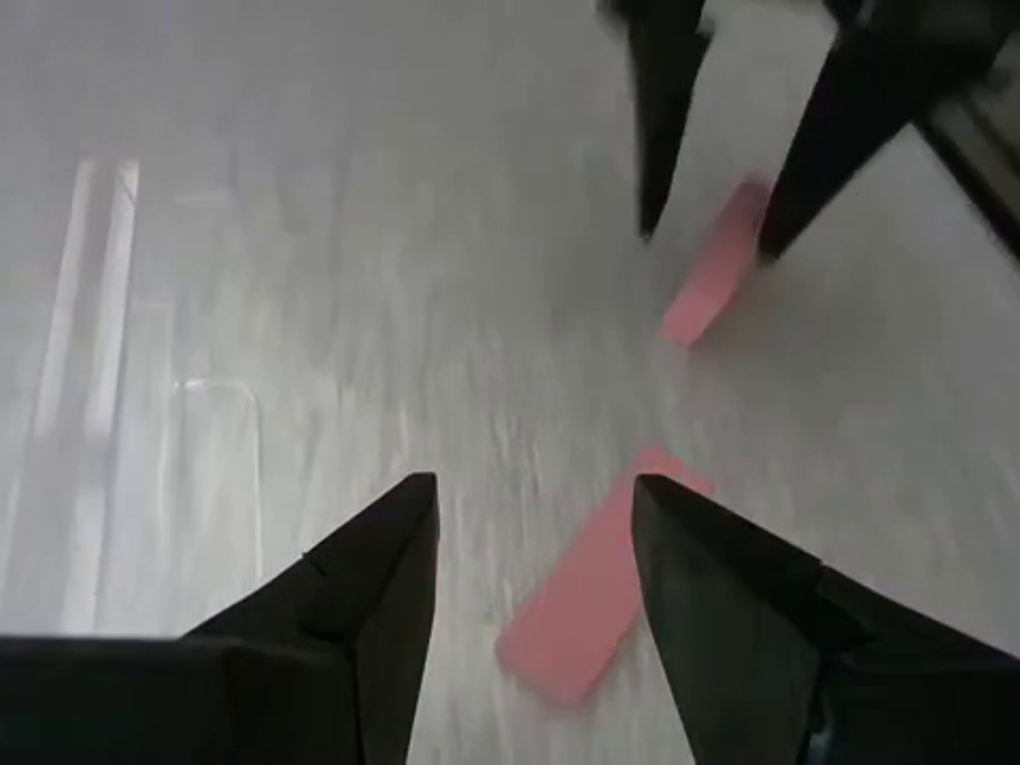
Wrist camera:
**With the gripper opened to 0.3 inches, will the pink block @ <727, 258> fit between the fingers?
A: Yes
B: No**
B

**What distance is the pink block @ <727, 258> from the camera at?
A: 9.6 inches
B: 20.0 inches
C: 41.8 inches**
A

